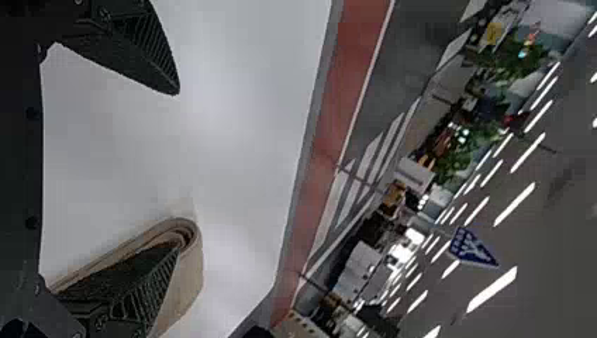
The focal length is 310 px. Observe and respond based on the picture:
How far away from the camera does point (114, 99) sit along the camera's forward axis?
0.25m

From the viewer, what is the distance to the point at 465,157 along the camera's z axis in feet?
28.09

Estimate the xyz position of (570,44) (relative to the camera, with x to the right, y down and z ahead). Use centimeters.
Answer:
(871.1, -395.1, 967.5)

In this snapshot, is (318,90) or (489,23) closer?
(318,90)

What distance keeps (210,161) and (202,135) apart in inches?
1.85

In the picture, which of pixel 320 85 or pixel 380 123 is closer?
pixel 320 85

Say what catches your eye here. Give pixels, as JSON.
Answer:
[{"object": "towel", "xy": [186, 280]}]

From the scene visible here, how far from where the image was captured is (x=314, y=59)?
46.7 centimetres

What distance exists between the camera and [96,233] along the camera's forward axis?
1.000 ft

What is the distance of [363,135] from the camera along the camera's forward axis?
12.835ft

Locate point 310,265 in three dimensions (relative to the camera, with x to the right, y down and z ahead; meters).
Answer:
(0.209, 1.738, 5.418)

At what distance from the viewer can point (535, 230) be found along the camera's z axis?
427.6 cm

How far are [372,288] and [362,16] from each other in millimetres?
6776

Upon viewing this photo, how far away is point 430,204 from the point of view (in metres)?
8.93

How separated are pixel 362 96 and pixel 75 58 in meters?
3.16

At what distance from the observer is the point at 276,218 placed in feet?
2.30

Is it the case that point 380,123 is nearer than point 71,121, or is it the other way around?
point 71,121

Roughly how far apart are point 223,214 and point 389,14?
277.1cm
